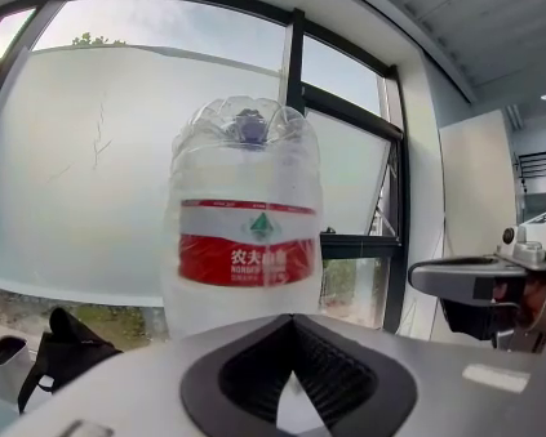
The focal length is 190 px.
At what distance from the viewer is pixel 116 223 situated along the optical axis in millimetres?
742

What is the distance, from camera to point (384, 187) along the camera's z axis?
1.296 meters

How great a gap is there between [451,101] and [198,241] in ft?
7.153

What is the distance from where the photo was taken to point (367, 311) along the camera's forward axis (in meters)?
1.299

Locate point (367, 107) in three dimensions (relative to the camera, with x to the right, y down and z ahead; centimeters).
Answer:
(71.3, -87.4, 129.2)

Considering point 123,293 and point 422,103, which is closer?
point 123,293

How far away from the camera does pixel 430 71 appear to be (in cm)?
106.0

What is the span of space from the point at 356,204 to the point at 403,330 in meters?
0.987

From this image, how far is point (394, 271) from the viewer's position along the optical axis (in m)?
1.233

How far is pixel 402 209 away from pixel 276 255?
52.67 inches

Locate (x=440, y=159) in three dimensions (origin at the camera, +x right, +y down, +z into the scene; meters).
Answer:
(1.080, -0.399, 0.977)

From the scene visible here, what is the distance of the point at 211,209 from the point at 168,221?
0.071 m

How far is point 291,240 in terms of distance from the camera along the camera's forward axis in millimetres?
235

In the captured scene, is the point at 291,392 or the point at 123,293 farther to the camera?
the point at 123,293

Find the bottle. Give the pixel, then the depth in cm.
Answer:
[245, 222], 21.4 cm

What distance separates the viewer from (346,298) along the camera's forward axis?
4.058ft

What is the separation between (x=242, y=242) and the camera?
214 mm
